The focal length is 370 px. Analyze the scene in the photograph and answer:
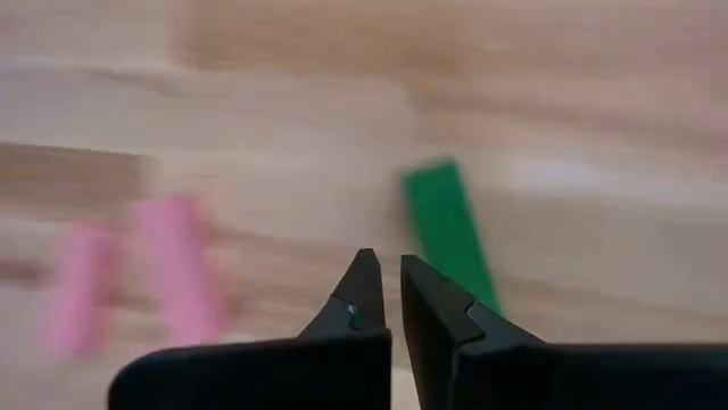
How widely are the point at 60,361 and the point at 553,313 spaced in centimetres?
28.4

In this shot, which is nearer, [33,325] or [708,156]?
[708,156]

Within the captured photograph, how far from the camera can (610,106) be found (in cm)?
13.8

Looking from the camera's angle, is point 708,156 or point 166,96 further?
point 166,96

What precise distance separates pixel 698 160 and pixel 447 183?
9.0 centimetres

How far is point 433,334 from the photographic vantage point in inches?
2.88

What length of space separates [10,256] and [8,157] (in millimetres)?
62

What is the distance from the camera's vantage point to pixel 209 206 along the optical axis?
18.7 centimetres

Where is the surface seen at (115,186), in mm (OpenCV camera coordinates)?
(-140, -11, 200)

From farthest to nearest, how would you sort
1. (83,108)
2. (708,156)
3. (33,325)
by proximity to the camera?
(33,325) → (83,108) → (708,156)

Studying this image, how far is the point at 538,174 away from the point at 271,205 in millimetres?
120

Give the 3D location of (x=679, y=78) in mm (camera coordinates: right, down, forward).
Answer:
(111, -46, 131)

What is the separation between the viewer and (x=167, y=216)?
180 millimetres

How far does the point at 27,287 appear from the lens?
0.745 ft

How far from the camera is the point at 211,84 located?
178 mm

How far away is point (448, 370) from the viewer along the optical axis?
2.58 inches

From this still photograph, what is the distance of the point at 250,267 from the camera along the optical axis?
7.29 inches

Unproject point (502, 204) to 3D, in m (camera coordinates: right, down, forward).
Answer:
(0.054, -0.001, 0.152)

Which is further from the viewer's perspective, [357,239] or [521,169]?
[357,239]

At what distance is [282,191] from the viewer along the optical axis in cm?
17.6

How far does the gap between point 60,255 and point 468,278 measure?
0.23 meters

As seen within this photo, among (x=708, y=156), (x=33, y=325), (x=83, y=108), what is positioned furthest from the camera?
(x=33, y=325)

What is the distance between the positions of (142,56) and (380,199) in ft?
0.47
